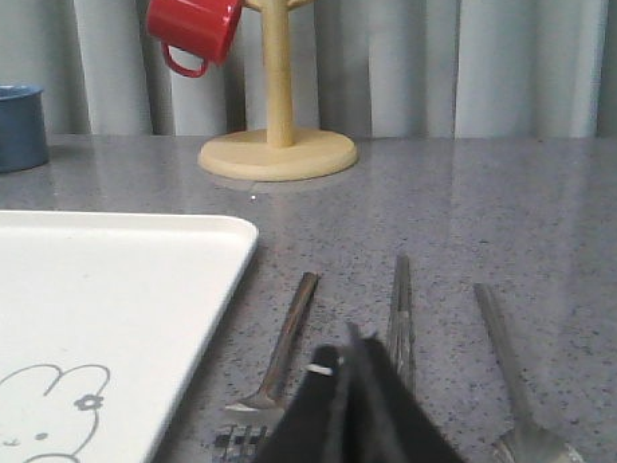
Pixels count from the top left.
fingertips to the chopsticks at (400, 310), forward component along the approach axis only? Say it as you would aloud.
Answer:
twenty-one centimetres
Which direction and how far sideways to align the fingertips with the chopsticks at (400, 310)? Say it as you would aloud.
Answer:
three centimetres to the right
